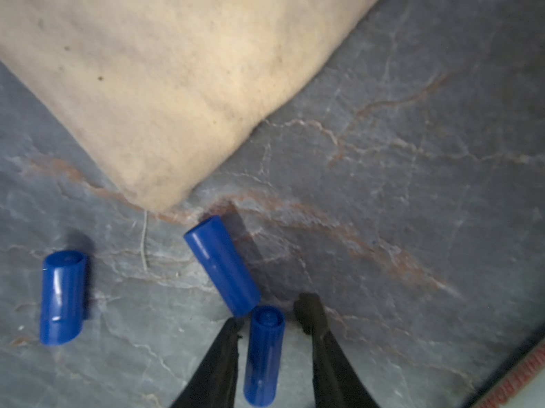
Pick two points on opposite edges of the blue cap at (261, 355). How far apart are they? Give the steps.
Actual size ~ 1.3 cm
Endpoints: (247, 354), (280, 358)
Size in pixels = sqrt((280 - 247)**2 + (358 - 354)**2) = 33 px
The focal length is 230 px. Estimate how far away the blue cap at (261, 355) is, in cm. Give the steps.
Distance = focal length * actual size / size in pixels = 230 * 1.3 / 33 = 9.1 cm
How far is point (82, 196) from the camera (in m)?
0.093
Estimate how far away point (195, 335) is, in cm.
10.2
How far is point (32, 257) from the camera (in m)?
0.101
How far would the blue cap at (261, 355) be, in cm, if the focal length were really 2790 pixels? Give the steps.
Distance = focal length * actual size / size in pixels = 2790 * 1.3 / 33 = 109.9 cm
